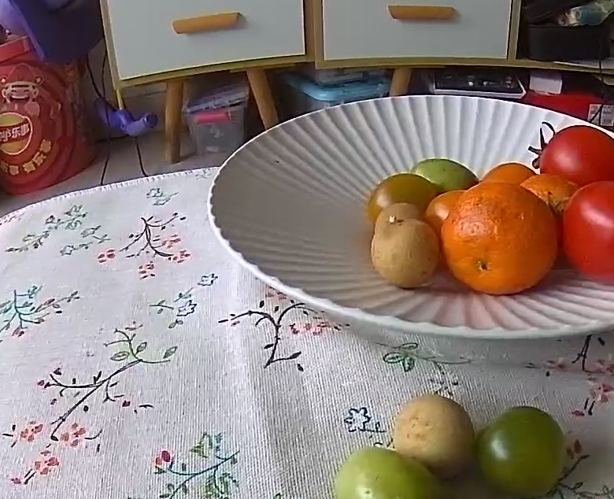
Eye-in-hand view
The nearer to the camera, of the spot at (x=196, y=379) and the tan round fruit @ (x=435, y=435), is the tan round fruit @ (x=435, y=435).
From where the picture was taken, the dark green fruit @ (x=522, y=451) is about 0.144 meters away.
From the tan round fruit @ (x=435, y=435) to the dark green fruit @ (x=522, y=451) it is 0.024 meters.
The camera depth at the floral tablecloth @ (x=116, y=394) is 0.203 meters.
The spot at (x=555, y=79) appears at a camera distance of 1.094 meters.
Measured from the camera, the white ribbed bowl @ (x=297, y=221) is 0.243 meters away.
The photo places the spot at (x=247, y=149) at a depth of 0.273 meters.
